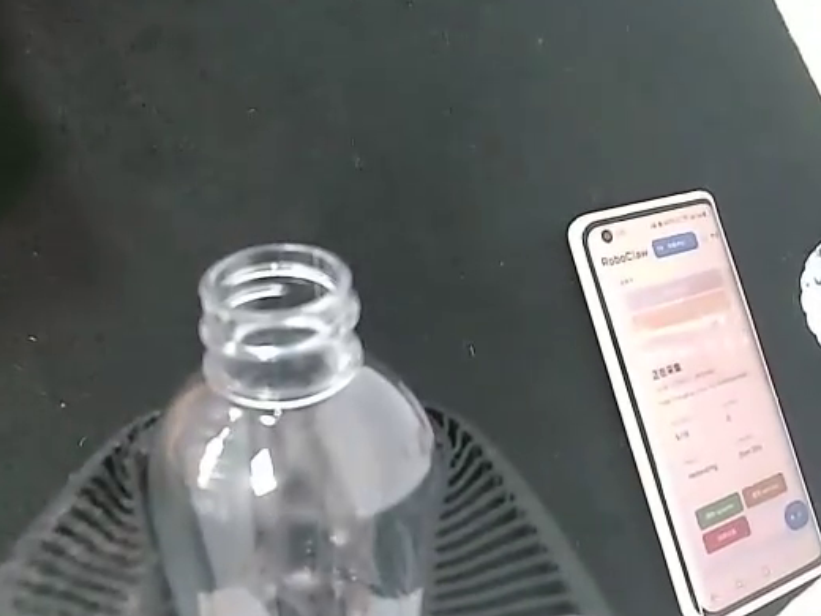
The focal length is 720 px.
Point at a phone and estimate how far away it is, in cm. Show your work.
Position in the image: (697, 414)
Opposite edges: (632, 204), (762, 604)
Size in the image = √((762 − 632)² + (604 − 204)²) = 421 px
Real size ≈ 16.0 cm
Distance from the camera = focal length × real size / size in the image = 720 × 16.0 / 421 = 27.4 cm
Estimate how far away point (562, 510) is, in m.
0.25
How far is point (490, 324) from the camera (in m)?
0.26
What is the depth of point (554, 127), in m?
0.28
